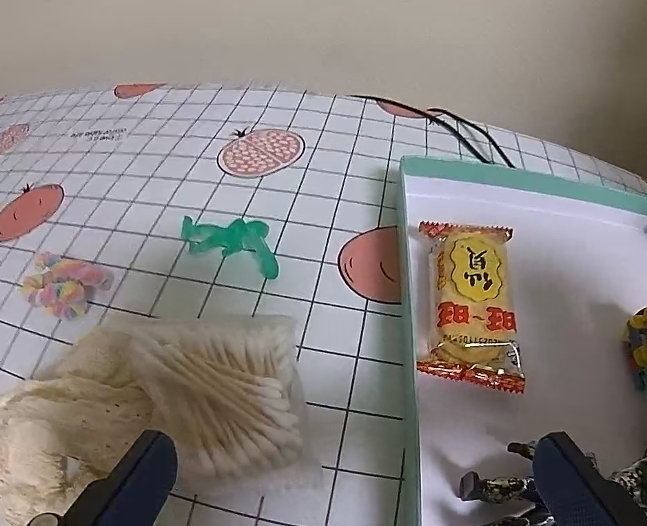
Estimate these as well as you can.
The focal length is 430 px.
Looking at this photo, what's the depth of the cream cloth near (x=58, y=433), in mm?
I'd estimate 137mm.
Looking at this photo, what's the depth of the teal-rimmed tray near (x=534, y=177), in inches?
10.7in from the camera.
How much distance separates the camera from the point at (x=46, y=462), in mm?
The camera is 140mm from the point at (x=46, y=462).
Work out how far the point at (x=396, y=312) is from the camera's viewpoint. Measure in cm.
Depth: 22.8cm.
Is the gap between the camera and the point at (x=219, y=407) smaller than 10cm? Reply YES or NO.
NO
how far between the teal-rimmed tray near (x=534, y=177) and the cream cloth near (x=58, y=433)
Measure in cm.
Looks like 31.9cm.
